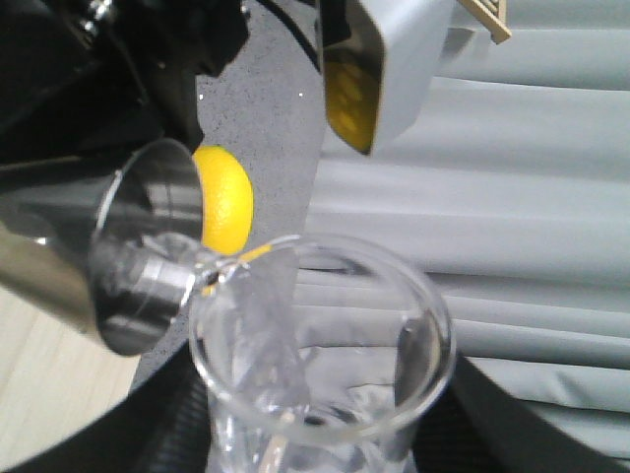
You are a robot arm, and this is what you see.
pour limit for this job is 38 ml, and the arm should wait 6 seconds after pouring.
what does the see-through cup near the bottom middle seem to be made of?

it looks like clear glass or clear plastic.

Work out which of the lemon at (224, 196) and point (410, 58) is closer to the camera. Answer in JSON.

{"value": "point (410, 58)"}

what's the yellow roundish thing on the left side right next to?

it's right next to the open end of a shiny metal cup.

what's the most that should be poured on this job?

the pour limit is 38 ml.

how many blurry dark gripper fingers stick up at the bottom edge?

there are two of them.

